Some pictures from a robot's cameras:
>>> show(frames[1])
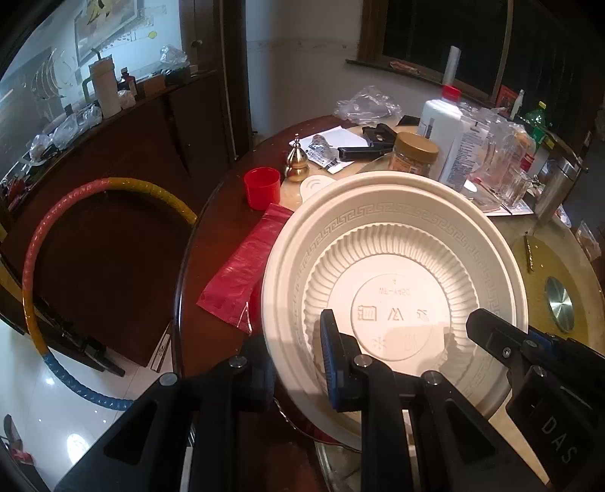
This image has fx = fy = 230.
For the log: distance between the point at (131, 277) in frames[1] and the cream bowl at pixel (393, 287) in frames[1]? My estimate is 96.7 cm.
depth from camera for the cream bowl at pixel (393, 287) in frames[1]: Approximately 13.7 cm.
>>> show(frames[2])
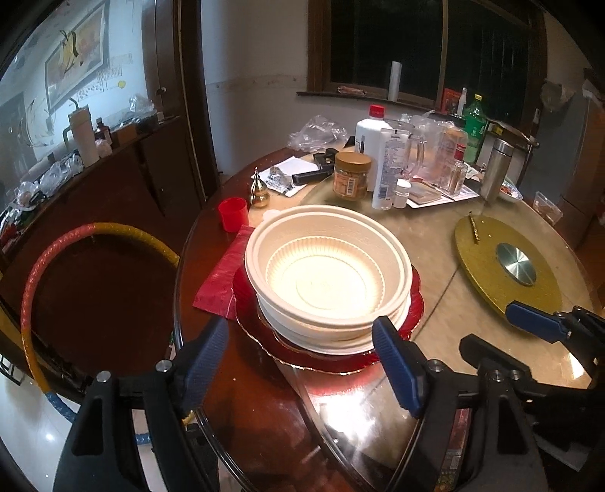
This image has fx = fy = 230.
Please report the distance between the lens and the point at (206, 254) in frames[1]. Close to 28.5 cm.
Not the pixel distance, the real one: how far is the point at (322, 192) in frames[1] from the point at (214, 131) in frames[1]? roughly 133.5 cm
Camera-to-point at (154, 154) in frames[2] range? The camera is 92.7 cm from the point at (154, 154) in frames[2].
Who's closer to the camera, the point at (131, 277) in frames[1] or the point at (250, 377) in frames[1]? The point at (250, 377) in frames[1] is closest.
